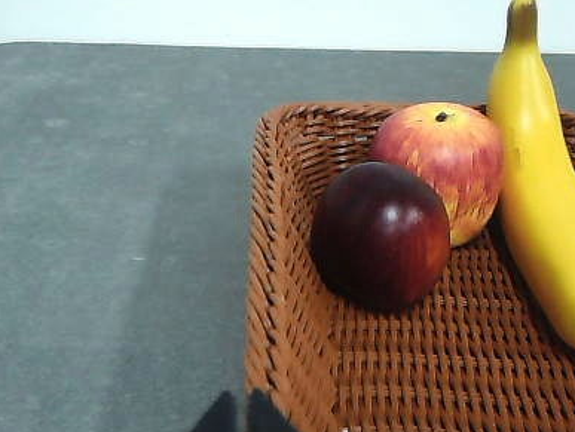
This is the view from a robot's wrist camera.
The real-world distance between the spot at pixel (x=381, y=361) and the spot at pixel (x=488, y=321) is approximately 6.2 centimetres.
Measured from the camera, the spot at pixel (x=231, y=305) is 33.6 centimetres away.
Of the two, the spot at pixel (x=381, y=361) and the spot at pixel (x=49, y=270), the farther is the spot at pixel (x=49, y=270).
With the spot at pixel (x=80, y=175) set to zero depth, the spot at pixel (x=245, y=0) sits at 23.9 centimetres.
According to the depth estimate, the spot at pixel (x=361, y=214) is 29.9 centimetres from the camera.
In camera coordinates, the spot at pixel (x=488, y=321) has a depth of 32.1 centimetres.
